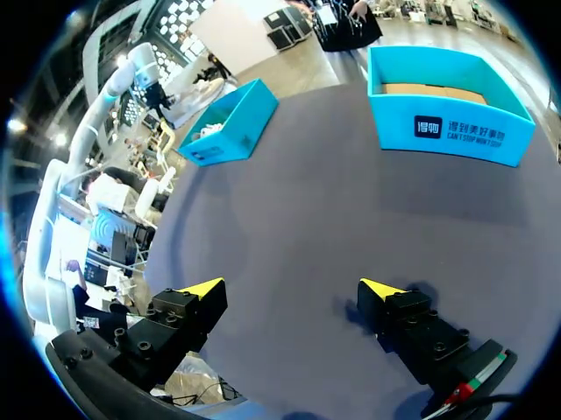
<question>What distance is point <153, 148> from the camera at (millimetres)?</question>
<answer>4586mm.</answer>
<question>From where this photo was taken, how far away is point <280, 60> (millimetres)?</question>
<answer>3446mm.</answer>
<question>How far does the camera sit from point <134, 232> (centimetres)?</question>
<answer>235.4cm.</answer>
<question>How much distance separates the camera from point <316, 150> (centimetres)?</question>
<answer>44.5cm.</answer>
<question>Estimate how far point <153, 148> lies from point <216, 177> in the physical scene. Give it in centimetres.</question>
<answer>625.9cm.</answer>
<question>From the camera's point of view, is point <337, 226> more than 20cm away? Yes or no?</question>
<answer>Yes.</answer>
